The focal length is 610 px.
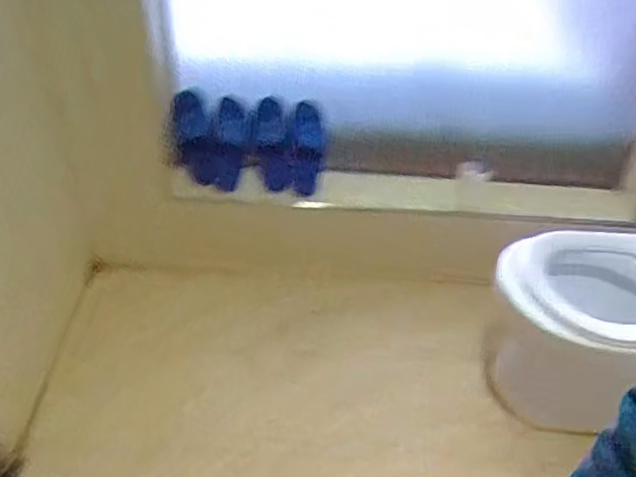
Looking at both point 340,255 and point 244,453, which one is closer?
point 244,453

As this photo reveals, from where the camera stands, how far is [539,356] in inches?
59.20

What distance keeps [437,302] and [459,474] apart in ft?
1.517

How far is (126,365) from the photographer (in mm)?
1448

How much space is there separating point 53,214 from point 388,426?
90.2 centimetres

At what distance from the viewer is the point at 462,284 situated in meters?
1.613

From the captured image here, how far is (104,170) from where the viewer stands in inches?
54.83

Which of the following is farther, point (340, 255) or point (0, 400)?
point (340, 255)

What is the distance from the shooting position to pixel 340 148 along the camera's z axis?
4.918 ft

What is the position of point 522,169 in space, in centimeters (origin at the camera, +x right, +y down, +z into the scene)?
(50.7, -17.0, 150.2)

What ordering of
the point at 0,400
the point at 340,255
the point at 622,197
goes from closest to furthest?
1. the point at 0,400
2. the point at 622,197
3. the point at 340,255

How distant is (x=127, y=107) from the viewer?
131.4 centimetres

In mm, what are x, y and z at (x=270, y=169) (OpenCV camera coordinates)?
(-114, -165, 1459)

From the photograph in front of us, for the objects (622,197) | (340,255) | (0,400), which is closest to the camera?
(0,400)

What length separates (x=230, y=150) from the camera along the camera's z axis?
143.8 cm

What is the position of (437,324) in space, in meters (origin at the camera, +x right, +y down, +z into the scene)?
(0.307, 0.222, 1.562)

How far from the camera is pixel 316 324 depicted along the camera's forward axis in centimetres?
149.0

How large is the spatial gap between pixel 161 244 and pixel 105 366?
1.052 feet

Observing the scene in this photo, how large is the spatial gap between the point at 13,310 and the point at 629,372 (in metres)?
1.447

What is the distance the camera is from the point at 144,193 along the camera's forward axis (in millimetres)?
1460

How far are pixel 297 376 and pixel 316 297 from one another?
0.678ft

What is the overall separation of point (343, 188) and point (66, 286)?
0.712 meters

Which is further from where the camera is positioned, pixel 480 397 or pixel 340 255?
pixel 340 255
